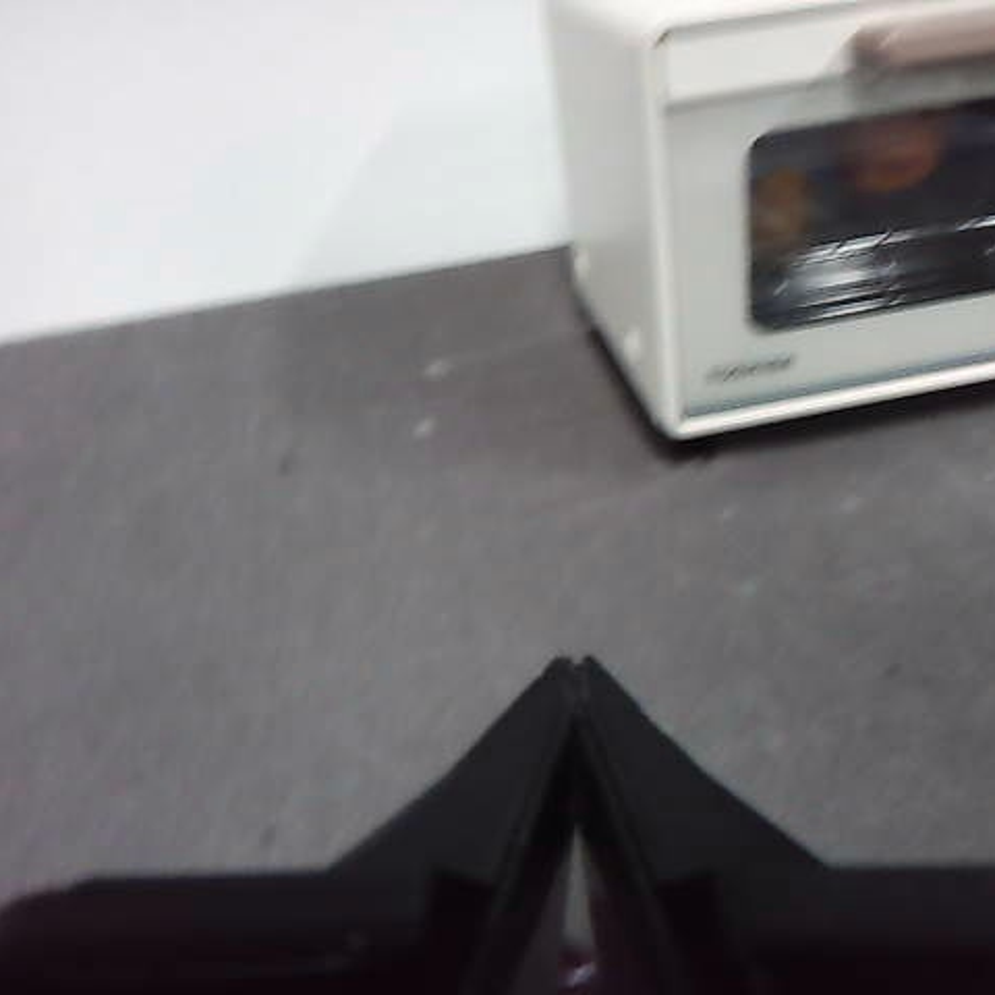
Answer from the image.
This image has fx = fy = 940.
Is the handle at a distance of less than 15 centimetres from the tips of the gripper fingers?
no
